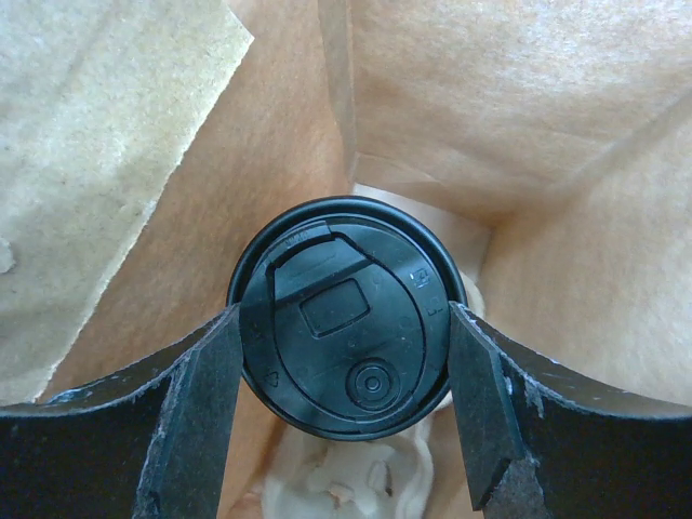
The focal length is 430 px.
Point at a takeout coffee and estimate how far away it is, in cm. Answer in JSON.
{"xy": [346, 314], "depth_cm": 13.9}
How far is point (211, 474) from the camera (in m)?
0.10
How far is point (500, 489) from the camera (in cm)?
9.2
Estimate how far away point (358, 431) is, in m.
0.14
